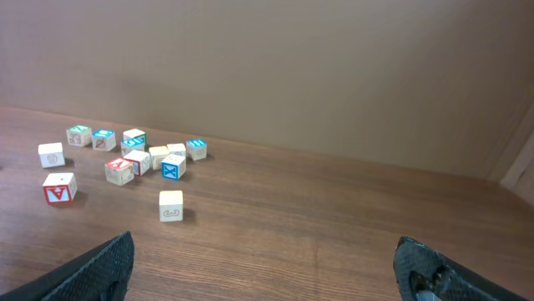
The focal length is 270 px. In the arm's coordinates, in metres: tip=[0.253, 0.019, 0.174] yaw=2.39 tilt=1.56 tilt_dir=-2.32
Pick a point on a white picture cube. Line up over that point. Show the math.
White picture cube: pixel (171, 197)
Going straight down, the gripper lands: below the picture
Error right in the picture ≈ -0.107 m
Error up in the picture ≈ 0.231 m
Picture right, in the arm's axes = (cos(yaw), sin(yaw)) = (cos(2.39), sin(2.39)) = (-0.731, 0.683)
Picture up, in the arm's axes = (-sin(yaw), cos(yaw)) = (-0.683, -0.731)
Move = error right × picture right + error up × picture up = -0.107 × (-0.731, 0.683) + 0.231 × (-0.683, -0.731) = (-0.080, -0.242) m
Goal = tip + move = (0.253, 0.019) + (-0.080, -0.242) = (0.173, -0.223) m
Length of the move = √((-0.080)² + (-0.242)²) = 0.255 m
Lined up already (within 0.02 m)? 0.255 ≥ 0.02, so no
